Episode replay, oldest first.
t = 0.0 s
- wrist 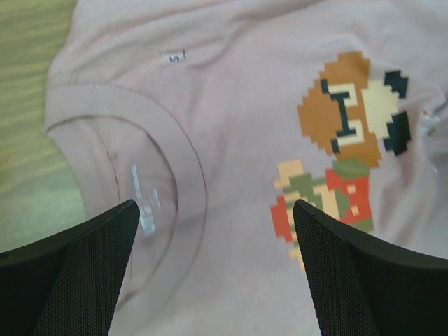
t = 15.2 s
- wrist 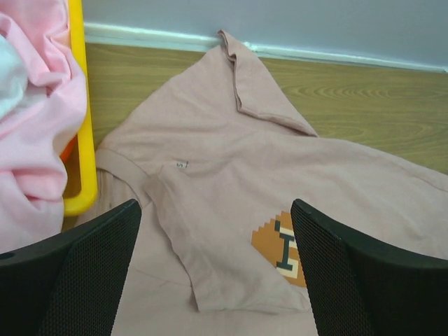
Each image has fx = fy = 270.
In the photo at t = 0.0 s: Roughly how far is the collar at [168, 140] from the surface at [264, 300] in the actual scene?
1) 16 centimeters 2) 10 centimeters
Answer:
1)
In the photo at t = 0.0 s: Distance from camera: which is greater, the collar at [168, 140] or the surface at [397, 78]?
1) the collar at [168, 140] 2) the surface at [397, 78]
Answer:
2)
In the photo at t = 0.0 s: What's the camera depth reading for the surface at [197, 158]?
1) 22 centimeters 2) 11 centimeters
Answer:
1)
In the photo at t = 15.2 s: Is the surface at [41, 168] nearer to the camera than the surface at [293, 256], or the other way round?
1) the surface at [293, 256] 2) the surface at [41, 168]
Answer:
2)
